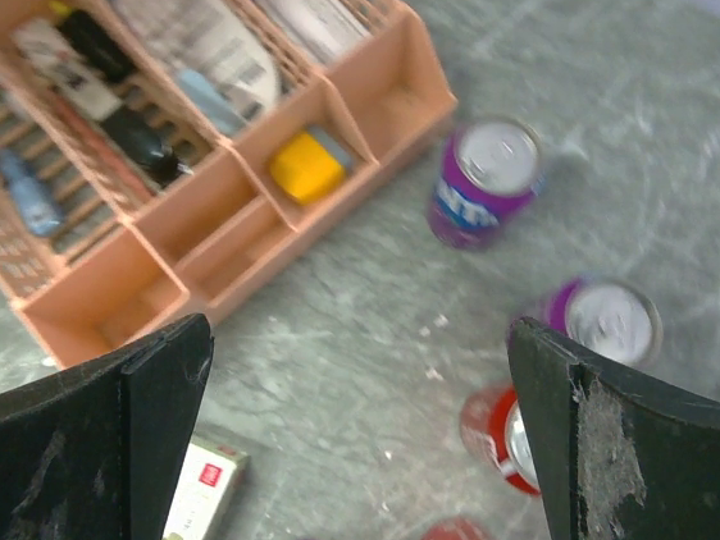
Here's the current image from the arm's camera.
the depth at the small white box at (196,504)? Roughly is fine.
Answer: approximately 33 centimetres
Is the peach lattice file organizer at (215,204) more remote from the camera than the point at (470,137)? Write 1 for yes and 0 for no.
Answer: 1
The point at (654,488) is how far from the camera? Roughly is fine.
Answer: approximately 8 centimetres
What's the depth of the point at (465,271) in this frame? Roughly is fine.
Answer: approximately 40 centimetres
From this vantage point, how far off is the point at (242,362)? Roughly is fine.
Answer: approximately 39 centimetres
